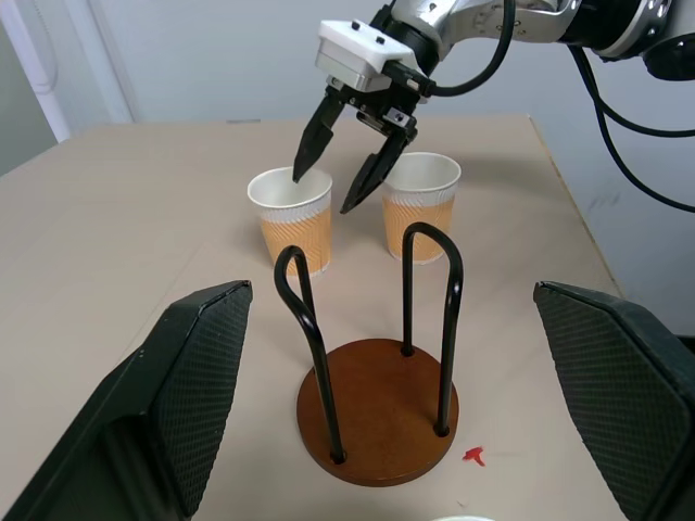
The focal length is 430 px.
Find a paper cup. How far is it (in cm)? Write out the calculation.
Pixel: (293, 208)
Edges: (260, 220), (330, 221)
Size in the image = √((330 − 260)² + (221 − 220)²) = 70 px
Actual size ≈ 5.9 cm
Distance = focal length × actual size / size in the image = 430 × 5.9 / 70 = 36.2 cm
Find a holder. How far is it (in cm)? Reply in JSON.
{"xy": [394, 401], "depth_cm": 27.3}
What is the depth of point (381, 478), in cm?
23.6
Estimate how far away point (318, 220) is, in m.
0.361
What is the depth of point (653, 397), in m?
0.065
